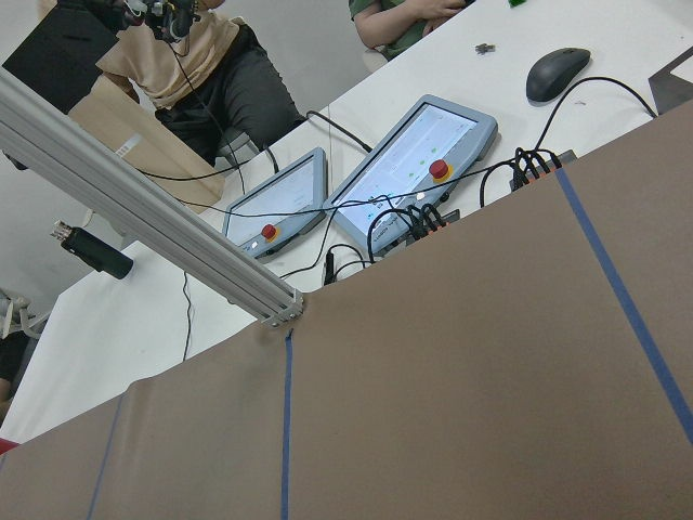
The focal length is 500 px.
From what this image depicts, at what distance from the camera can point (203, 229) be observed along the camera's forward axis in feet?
1.944

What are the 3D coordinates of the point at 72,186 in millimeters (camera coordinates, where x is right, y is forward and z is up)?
(-289, 524, 75)

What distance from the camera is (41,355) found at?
4.981ft

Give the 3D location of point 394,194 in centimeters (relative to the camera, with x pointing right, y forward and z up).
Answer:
(7.9, 84.8, 10.8)

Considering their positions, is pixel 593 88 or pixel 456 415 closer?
pixel 456 415

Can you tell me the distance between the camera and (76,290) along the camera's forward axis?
1645 mm

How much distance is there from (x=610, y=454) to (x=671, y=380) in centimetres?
7.5

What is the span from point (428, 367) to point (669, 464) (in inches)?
9.00

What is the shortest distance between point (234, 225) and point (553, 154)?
2.388 feet

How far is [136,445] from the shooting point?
77.8 centimetres

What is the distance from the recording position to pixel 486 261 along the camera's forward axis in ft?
1.835

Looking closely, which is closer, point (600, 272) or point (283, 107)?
point (600, 272)

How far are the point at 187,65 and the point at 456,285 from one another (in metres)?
1.287

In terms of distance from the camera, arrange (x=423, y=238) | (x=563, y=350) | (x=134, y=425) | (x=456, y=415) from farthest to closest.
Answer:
(x=134, y=425) → (x=423, y=238) → (x=456, y=415) → (x=563, y=350)

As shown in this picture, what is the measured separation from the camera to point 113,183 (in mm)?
526

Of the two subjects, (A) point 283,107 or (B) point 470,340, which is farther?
(A) point 283,107

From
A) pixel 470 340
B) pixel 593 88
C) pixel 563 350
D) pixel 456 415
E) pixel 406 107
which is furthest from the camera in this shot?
pixel 406 107

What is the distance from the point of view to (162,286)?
4.187 feet

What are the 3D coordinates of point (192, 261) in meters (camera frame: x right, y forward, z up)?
(-0.190, 0.613, -0.004)

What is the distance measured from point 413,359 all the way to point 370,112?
70.5cm

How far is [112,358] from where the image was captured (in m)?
1.228

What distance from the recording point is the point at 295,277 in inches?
37.33

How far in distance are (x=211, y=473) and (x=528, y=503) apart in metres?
0.409
